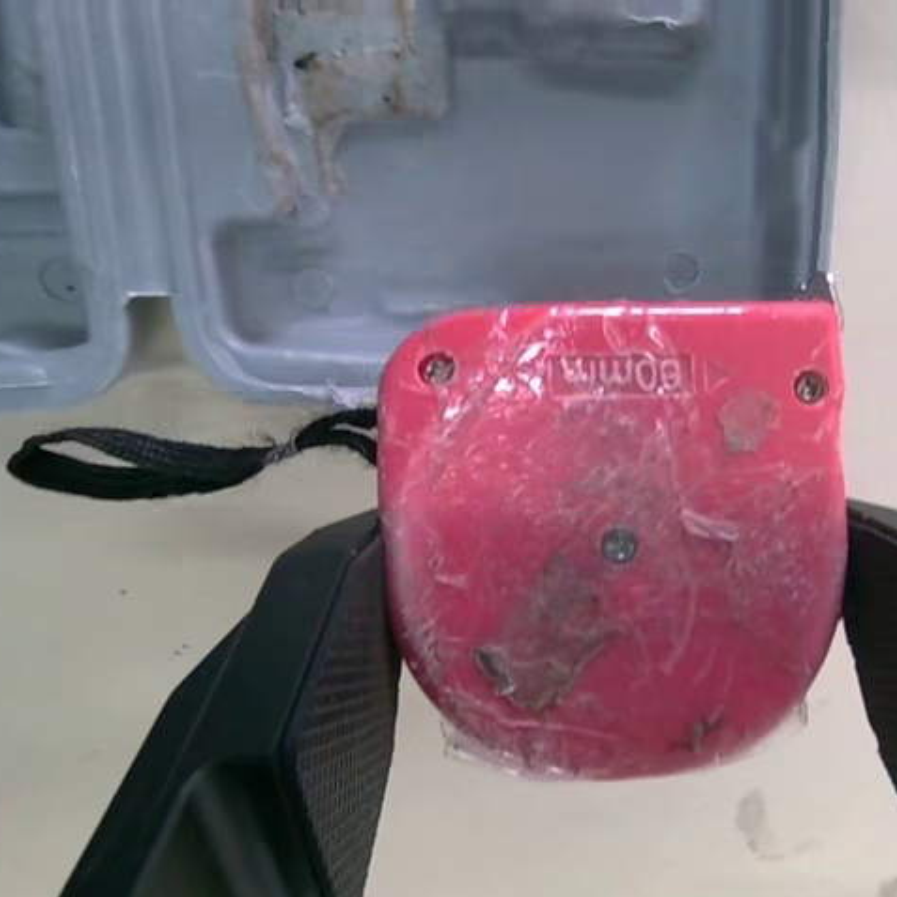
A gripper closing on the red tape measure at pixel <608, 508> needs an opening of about 6 cm.
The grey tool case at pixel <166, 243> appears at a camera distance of 13 cm.
